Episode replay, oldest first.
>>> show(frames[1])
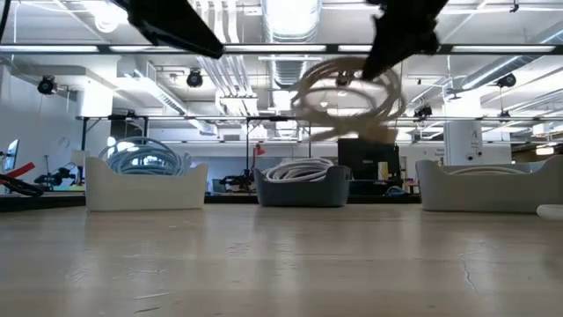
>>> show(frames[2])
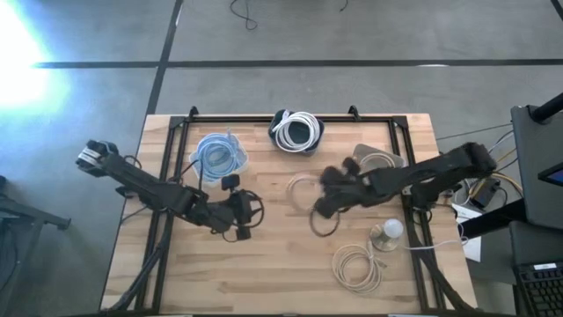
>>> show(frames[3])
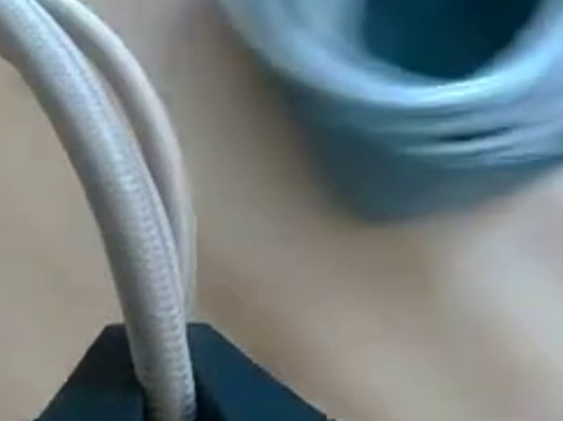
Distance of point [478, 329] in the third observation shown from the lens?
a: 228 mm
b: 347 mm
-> b
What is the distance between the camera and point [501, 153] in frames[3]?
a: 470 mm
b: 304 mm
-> b
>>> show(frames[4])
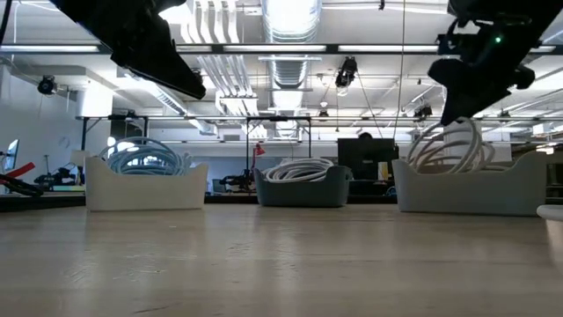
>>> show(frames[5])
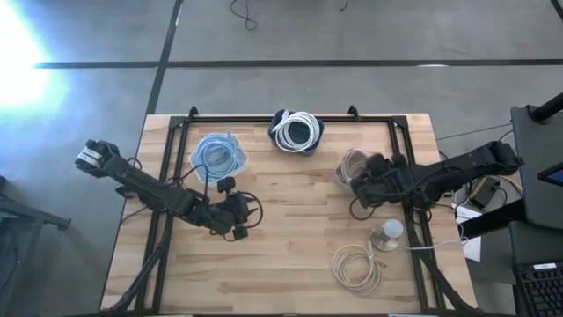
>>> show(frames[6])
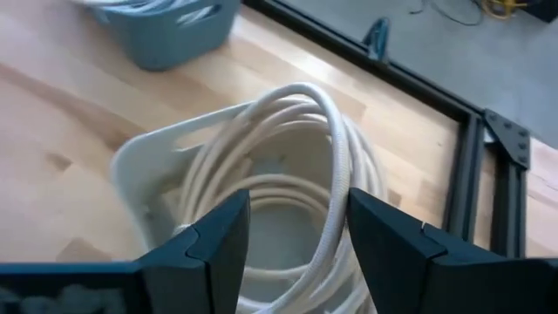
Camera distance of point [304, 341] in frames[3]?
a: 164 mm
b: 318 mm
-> b
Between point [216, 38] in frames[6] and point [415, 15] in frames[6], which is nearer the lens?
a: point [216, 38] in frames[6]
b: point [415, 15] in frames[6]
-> a
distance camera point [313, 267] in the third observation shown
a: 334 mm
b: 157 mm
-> a
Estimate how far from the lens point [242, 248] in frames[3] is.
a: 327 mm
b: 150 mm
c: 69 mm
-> a
